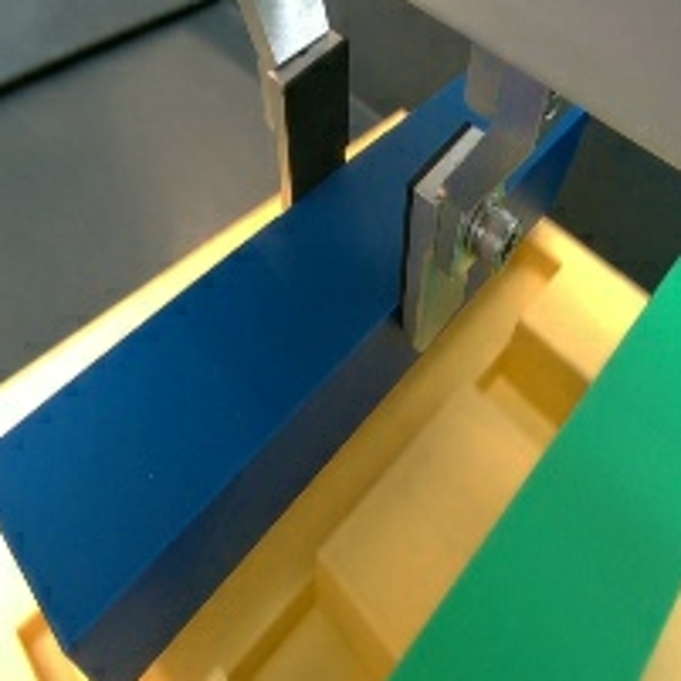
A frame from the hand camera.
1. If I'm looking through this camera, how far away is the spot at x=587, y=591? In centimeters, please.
about 11 cm
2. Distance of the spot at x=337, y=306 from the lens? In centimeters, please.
about 13 cm
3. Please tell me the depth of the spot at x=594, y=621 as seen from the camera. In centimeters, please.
about 11 cm
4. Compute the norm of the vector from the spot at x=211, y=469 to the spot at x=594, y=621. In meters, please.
about 0.08 m
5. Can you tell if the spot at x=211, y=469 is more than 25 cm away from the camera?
no
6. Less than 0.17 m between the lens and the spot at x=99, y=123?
no
